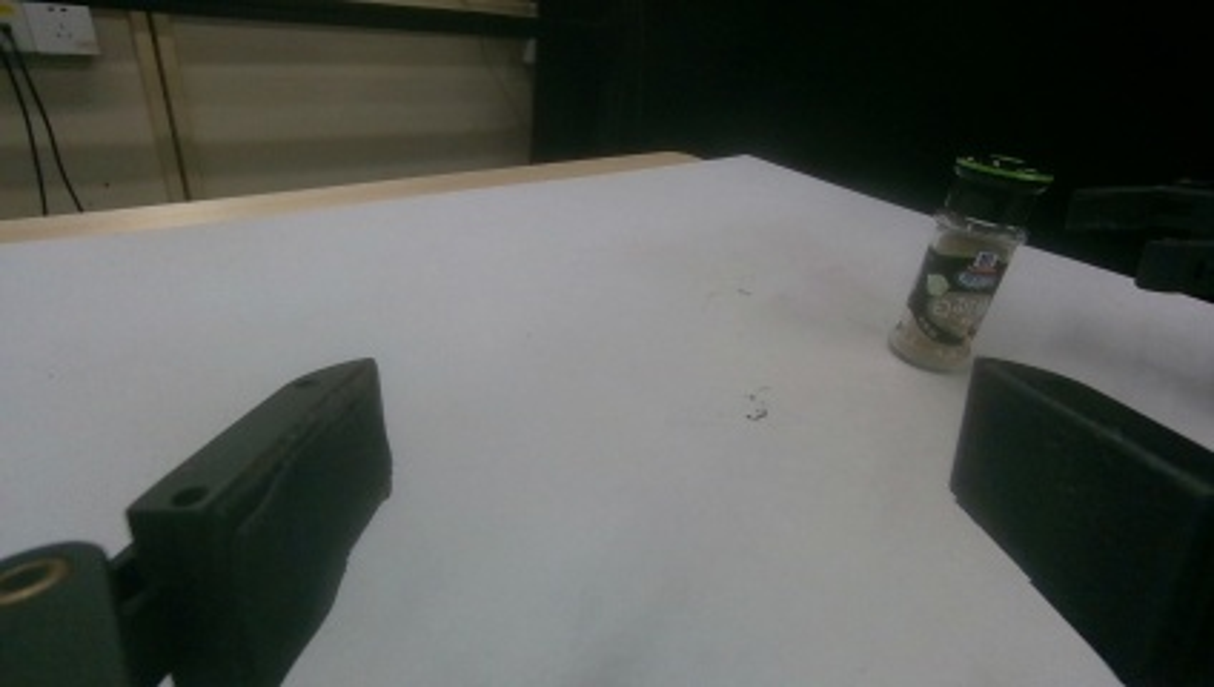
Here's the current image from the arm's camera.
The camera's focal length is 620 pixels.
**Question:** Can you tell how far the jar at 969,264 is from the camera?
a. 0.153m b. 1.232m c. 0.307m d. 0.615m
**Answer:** c

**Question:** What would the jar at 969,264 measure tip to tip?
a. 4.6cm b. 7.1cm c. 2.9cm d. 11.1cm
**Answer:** d

